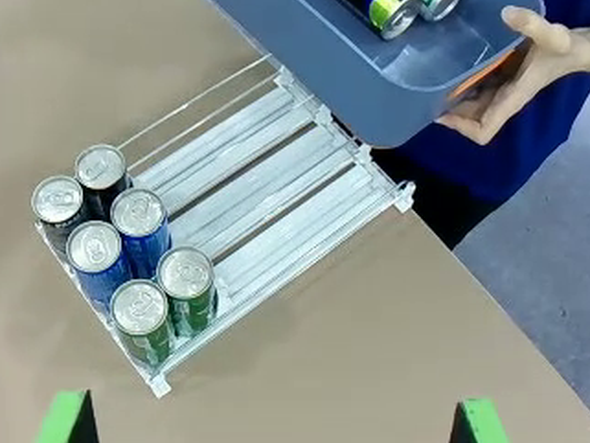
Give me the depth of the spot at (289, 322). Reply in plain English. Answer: The spot at (289, 322) appears at a camera distance of 28.5 inches.
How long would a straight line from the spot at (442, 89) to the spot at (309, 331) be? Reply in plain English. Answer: As the crow flies, the spot at (442, 89) to the spot at (309, 331) is 13.3 inches.
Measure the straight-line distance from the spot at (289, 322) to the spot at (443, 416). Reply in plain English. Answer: Measured point to point, the spot at (289, 322) and the spot at (443, 416) are 7.9 inches apart.
